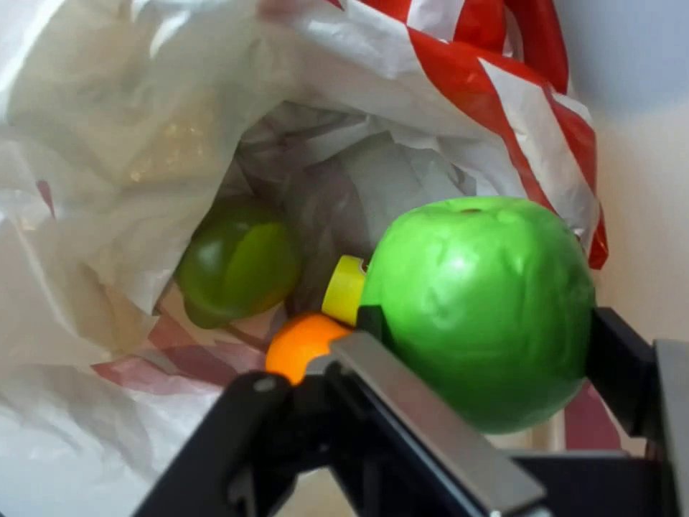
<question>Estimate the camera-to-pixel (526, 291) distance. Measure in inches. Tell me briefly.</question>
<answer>The depth of pixel (526, 291) is 5.3 in.</answer>
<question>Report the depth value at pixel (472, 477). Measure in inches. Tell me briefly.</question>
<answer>From the lens, pixel (472, 477) is about 2.9 in away.</answer>
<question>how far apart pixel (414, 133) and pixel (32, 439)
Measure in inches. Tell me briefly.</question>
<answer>The Euclidean distance from pixel (414, 133) to pixel (32, 439) measures 10.3 in.</answer>
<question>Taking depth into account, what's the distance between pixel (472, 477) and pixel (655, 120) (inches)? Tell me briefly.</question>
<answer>The 3D distance between pixel (472, 477) and pixel (655, 120) comes to 10.2 in.</answer>
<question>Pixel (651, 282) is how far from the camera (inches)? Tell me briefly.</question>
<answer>Looking through the camera, pixel (651, 282) is about 12.3 in away.</answer>
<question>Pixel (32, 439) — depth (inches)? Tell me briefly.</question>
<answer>The camera sees pixel (32, 439) at a depth of 11.9 in.</answer>
